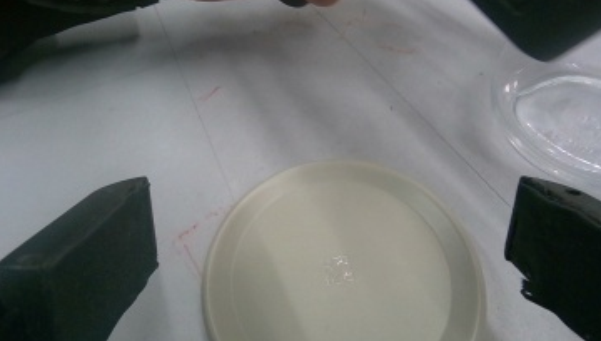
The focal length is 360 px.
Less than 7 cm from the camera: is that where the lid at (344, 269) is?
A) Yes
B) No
B
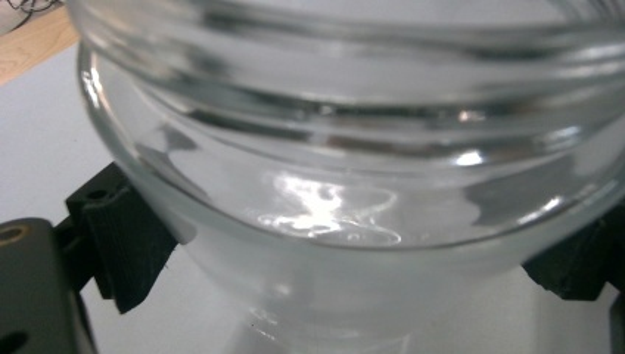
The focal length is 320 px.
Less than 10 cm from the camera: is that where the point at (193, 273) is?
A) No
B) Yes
A
